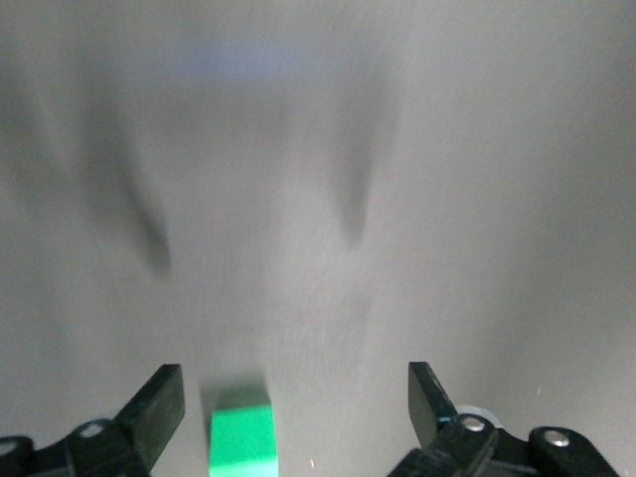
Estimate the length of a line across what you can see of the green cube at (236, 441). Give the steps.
Actual size ≈ 3.5 cm
Endpoints: (212, 441), (274, 441)
Apparent size = 274 - 212 = 62 px
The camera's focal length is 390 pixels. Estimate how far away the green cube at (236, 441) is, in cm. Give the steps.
Depth = focal length * actual size / apparent size = 390 * 3.5 / 62 = 22.0 cm
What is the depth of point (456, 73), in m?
0.162
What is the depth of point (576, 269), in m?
0.224
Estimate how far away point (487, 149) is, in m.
0.180
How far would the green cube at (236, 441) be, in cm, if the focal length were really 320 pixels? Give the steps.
Depth = focal length * actual size / apparent size = 320 * 3.5 / 62 = 18.1 cm
